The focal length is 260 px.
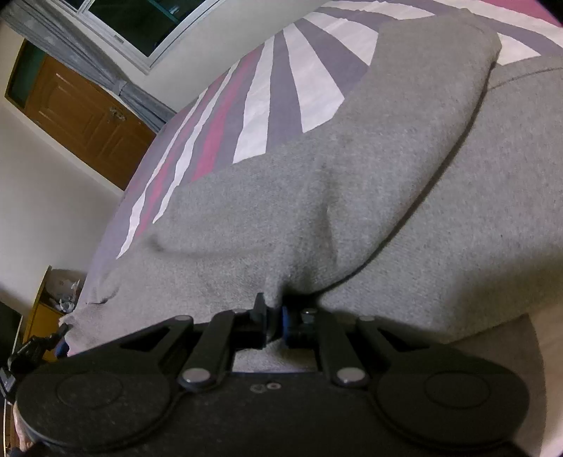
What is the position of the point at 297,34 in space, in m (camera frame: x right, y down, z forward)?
(0.055, -0.627, 0.605)

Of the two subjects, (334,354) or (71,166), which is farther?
(71,166)

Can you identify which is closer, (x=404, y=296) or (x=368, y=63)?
(x=404, y=296)

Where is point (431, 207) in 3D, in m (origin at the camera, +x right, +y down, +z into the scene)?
(0.084, -0.017, 0.124)

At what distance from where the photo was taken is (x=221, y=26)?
4.263ft

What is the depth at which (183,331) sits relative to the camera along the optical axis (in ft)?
0.259

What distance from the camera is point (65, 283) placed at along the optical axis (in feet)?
4.743

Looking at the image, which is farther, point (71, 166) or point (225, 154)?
point (71, 166)

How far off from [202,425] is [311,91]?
0.357 m

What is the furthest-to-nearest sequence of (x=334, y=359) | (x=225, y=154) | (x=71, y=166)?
(x=71, y=166), (x=225, y=154), (x=334, y=359)

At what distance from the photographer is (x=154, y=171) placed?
2.274ft

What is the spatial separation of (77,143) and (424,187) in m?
2.624

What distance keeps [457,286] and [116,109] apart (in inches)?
90.78

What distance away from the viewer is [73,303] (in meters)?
1.403

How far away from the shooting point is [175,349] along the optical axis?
0.230 ft

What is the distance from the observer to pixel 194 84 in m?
1.601

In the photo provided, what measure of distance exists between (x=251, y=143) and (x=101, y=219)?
2.327 meters

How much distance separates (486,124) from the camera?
0.122 metres

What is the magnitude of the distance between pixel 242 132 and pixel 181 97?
1727mm

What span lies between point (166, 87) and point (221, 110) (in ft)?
4.976

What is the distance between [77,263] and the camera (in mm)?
1704

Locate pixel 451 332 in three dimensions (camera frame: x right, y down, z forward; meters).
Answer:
(0.081, 0.044, 0.095)

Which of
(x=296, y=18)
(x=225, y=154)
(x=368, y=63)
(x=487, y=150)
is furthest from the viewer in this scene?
(x=296, y=18)
